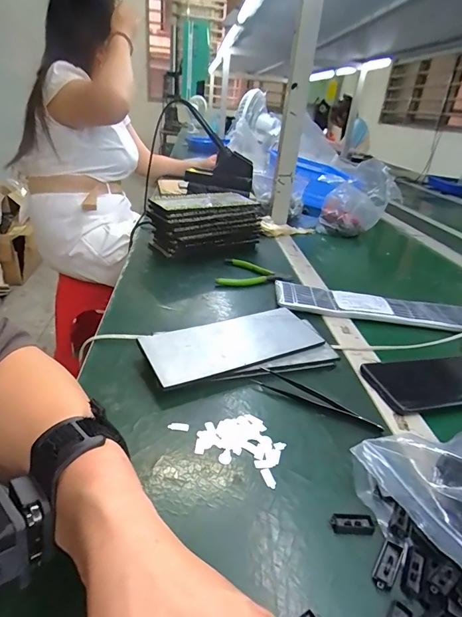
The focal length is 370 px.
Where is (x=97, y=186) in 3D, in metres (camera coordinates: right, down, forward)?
(-0.407, -0.370, 1.128)

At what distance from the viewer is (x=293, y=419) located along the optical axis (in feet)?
1.148

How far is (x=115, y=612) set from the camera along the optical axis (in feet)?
0.437

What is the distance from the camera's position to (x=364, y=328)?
1.739ft

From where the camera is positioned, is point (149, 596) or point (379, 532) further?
point (379, 532)

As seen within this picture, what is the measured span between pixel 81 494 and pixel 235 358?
232 mm

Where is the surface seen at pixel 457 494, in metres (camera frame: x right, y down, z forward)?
(0.155, 0.128, 0.255)

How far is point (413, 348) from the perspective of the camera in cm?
46.5

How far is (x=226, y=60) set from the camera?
90.40 inches

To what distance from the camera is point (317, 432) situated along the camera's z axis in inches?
13.34

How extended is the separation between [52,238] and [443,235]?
3.649 feet

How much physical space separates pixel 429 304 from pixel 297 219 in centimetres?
45.8

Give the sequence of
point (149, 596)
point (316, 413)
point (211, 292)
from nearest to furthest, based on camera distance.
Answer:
1. point (149, 596)
2. point (316, 413)
3. point (211, 292)

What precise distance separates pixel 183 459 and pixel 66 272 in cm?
95.5

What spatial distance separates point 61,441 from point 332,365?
303 mm

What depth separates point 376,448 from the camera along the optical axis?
279 millimetres

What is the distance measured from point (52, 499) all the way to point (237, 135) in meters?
1.419

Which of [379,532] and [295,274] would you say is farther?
[295,274]

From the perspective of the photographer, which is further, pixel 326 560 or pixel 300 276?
pixel 300 276

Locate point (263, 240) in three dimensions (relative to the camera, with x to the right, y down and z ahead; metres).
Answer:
(0.068, -0.145, 0.788)

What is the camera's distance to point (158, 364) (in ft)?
1.203

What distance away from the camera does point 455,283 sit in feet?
2.449

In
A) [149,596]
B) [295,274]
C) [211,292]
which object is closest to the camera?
[149,596]
